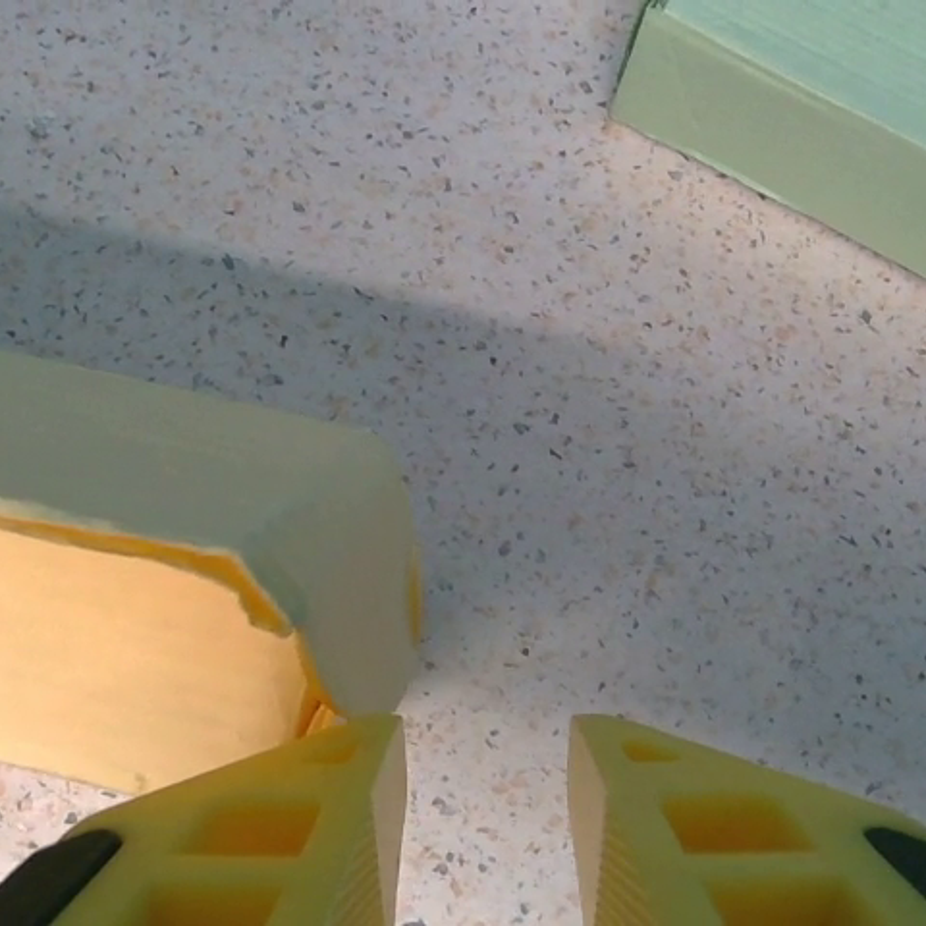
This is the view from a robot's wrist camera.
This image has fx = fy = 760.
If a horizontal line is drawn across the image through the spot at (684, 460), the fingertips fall below it.
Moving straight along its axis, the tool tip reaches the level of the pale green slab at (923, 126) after 144 millimetres.
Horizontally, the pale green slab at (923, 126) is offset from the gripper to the right.
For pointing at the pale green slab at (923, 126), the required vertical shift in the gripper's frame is up.
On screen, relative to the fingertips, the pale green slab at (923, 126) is higher.
